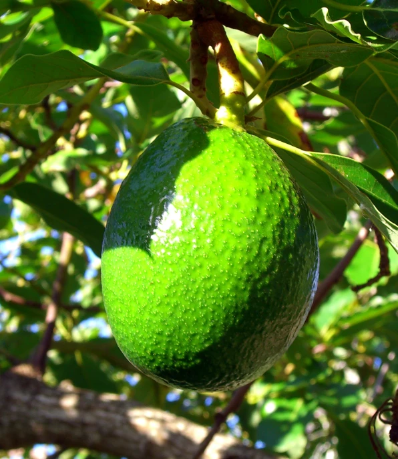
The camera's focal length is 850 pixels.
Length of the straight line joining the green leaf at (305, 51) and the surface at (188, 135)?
Approximately 63 millimetres.

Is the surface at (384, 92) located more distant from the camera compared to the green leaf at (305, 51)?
Yes.

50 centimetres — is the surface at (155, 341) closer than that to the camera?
Yes.

